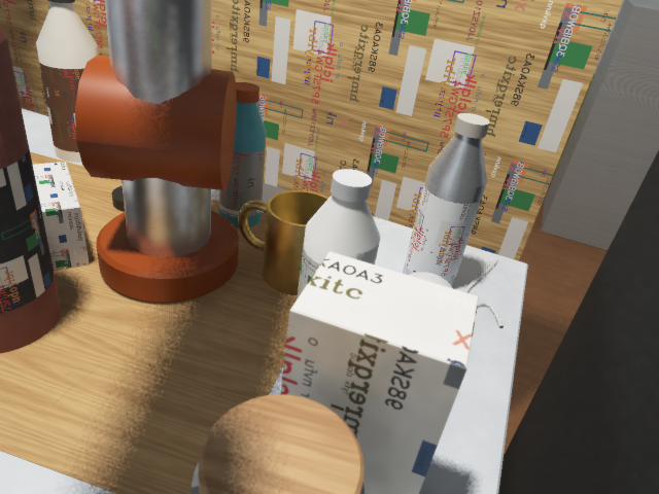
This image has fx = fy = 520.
Depth reading at the box at column 381, row 362, in cm?

25.6 centimetres.

How far back from the lens is the mug at column 282, row 235, in cm?

49.1 centimetres.

How far into the scene is the bottle at column 449, row 202, counting from the camera, in cm?

50.1 centimetres.

